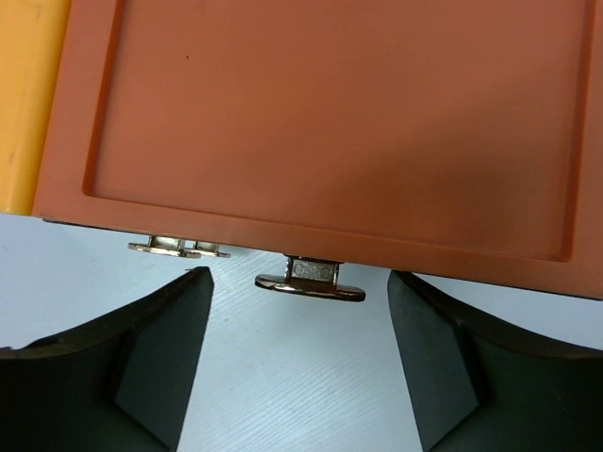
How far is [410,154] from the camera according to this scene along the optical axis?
10.3cm

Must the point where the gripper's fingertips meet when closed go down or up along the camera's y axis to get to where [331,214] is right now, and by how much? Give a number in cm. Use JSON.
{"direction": "up", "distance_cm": 2.4}

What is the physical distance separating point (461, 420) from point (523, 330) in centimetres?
2.5

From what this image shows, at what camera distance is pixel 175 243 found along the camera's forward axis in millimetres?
205

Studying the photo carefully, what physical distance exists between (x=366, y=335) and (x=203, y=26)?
0.923 feet

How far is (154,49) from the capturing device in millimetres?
107

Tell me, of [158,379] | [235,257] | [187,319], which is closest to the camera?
[158,379]

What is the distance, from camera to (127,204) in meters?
0.103

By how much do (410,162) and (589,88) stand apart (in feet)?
0.174

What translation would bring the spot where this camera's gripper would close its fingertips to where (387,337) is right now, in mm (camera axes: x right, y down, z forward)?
(78, 78, 175)

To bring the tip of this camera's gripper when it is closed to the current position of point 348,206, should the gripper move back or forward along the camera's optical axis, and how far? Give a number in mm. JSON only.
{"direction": "back", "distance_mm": 47}

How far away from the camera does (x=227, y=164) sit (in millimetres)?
104

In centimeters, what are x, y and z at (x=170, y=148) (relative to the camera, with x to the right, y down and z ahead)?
(-3.6, -2.2, 10.5)

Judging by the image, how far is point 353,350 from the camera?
32.4 centimetres

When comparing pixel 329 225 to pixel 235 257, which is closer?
pixel 329 225

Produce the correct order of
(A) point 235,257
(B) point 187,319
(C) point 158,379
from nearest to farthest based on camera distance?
(C) point 158,379
(B) point 187,319
(A) point 235,257

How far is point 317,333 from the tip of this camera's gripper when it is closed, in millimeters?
193

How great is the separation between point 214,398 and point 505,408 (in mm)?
307

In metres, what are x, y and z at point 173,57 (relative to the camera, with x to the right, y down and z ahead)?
(-0.036, -0.048, 0.106)

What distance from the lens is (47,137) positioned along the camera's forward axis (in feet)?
0.341

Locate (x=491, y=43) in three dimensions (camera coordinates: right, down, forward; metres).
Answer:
(0.055, -0.051, 0.104)

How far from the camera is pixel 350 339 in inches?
12.80

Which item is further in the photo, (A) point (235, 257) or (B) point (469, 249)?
(A) point (235, 257)

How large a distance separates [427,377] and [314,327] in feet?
0.752

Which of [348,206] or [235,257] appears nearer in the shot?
[348,206]

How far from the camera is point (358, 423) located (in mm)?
320

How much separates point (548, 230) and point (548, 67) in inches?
1.81
